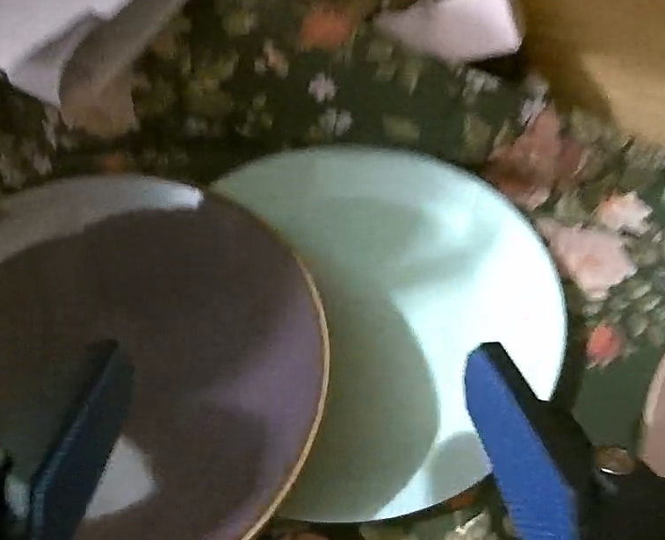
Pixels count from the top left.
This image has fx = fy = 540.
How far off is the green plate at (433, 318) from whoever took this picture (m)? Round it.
0.23
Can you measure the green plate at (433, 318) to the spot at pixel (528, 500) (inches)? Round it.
6
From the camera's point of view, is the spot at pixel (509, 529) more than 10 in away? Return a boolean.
False
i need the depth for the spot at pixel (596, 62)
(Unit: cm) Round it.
28
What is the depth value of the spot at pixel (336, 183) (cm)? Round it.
27
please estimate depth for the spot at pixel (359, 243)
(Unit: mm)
260
